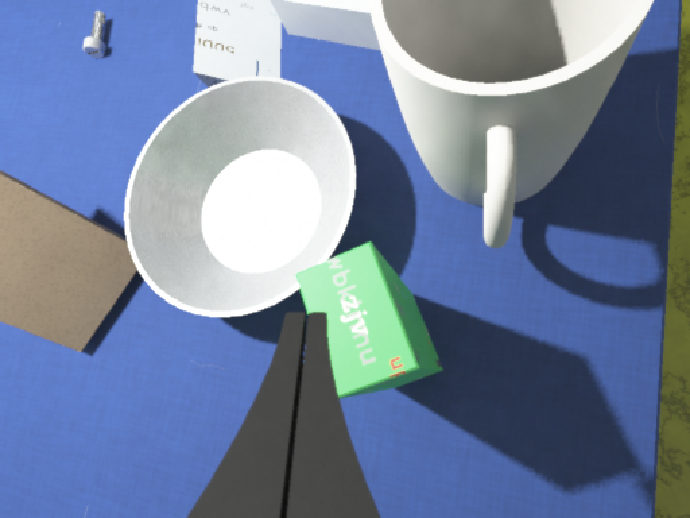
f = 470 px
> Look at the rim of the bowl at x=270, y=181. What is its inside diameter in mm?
137 mm
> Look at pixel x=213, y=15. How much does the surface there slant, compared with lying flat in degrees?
40°
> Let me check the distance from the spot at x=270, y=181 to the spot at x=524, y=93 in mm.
182 mm
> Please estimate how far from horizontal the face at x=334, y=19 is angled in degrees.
90°
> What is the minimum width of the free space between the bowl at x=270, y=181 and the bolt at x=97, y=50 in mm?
135 mm
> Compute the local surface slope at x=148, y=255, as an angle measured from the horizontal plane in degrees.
57°
